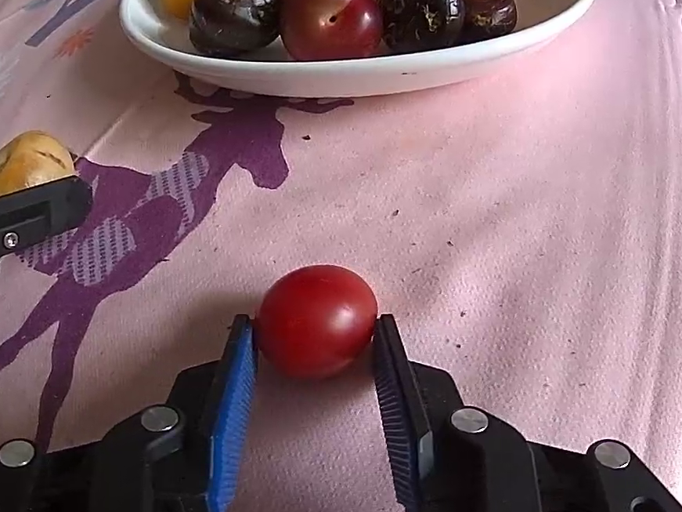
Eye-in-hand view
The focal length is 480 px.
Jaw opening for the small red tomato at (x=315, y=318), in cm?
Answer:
3.0 centimeters
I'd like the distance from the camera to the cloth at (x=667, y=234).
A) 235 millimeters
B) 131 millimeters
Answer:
B) 131 millimeters
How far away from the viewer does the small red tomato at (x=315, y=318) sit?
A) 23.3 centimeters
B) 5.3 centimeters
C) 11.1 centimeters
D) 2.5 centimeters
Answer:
C) 11.1 centimeters
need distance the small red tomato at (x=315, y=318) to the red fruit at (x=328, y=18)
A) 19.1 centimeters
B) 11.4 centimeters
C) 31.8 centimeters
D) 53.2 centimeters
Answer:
B) 11.4 centimeters
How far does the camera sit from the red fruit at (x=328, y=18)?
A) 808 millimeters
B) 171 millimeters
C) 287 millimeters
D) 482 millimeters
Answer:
B) 171 millimeters
